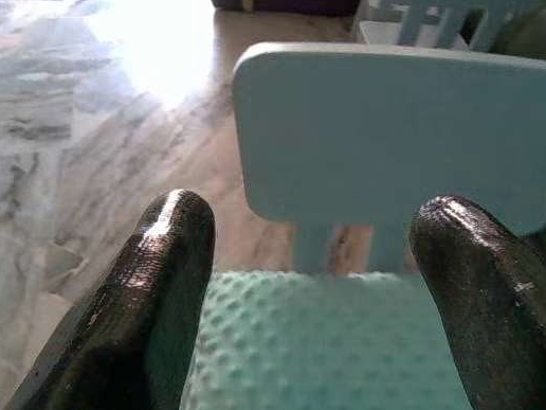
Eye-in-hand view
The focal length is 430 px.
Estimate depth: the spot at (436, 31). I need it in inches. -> I'd estimate 38.7 inches.
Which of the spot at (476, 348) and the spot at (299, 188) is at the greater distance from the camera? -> That's the spot at (299, 188).
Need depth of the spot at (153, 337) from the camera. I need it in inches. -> I'd estimate 2.5 inches.
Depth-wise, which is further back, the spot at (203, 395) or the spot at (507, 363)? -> It would be the spot at (203, 395).
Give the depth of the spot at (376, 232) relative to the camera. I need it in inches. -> Estimated at 19.8 inches.
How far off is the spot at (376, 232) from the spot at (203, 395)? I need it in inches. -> Somewhere around 10.2 inches.
